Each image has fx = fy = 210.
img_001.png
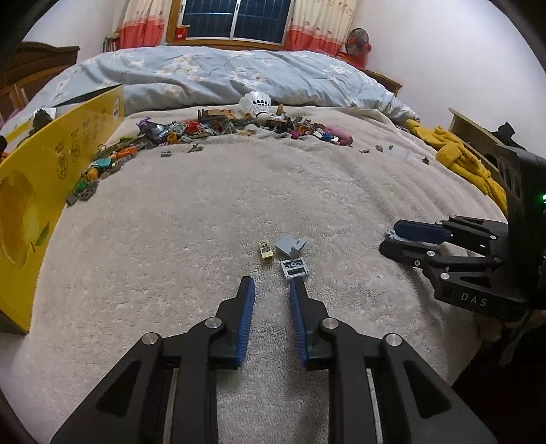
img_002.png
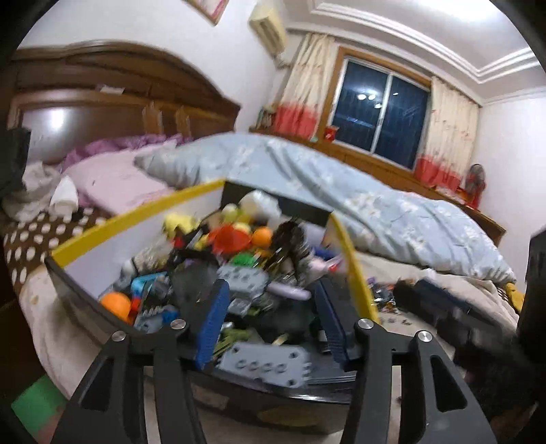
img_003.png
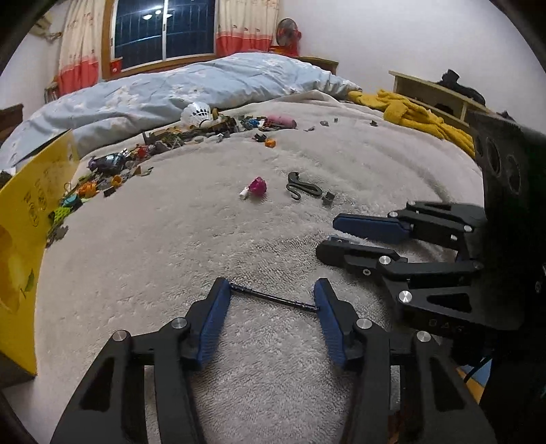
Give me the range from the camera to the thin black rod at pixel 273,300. 10.9cm
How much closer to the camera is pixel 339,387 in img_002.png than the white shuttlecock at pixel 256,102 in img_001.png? 22.8cm
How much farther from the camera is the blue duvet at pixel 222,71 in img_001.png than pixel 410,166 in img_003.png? 21.1cm
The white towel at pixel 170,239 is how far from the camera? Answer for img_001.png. 13.2cm
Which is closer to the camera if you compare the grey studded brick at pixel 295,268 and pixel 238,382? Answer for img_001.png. Pixel 238,382
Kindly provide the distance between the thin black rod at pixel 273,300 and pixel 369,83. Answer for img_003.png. 217.3cm
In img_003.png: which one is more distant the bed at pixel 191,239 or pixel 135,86 Pixel 135,86
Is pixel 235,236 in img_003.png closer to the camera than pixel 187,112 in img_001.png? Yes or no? Yes
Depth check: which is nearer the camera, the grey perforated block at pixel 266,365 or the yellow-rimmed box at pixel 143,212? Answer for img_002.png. The grey perforated block
